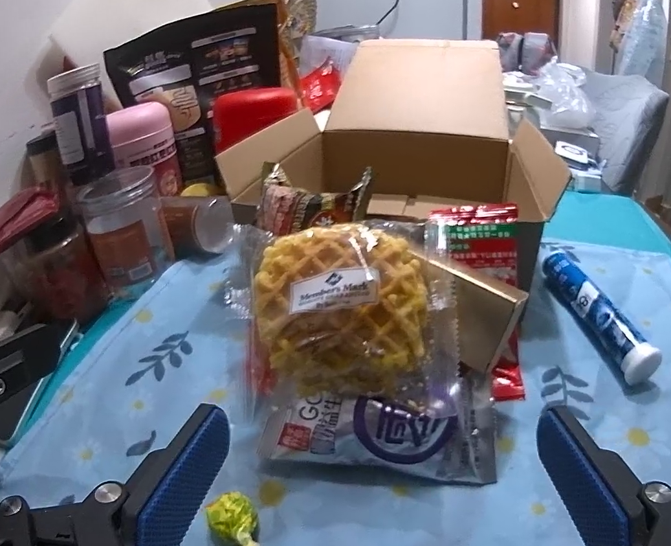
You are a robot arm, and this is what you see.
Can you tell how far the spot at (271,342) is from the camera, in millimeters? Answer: It's 189 millimeters away.
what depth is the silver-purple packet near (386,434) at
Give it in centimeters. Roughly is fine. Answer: About 19 centimeters.
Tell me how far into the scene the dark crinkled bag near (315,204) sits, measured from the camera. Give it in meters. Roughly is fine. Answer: Maybe 0.22 meters.
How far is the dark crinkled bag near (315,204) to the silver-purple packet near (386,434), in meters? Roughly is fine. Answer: About 0.13 meters.
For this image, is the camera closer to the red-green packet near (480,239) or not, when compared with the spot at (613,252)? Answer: yes
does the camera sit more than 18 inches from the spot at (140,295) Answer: no
